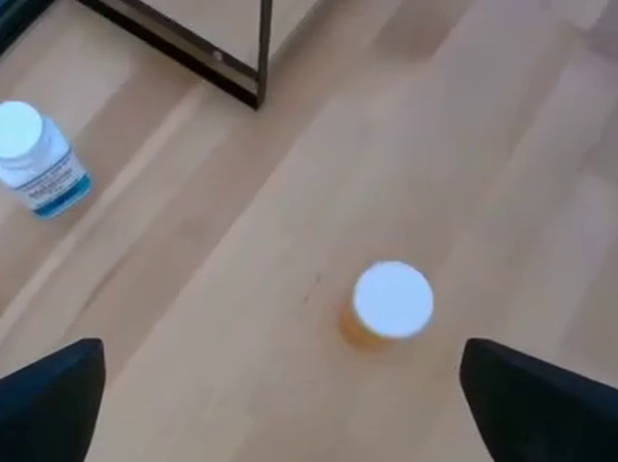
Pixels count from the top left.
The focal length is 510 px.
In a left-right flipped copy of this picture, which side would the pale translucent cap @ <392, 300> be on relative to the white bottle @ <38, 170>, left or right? Left
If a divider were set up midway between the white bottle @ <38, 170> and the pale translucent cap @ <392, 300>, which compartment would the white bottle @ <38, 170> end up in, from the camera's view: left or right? Left
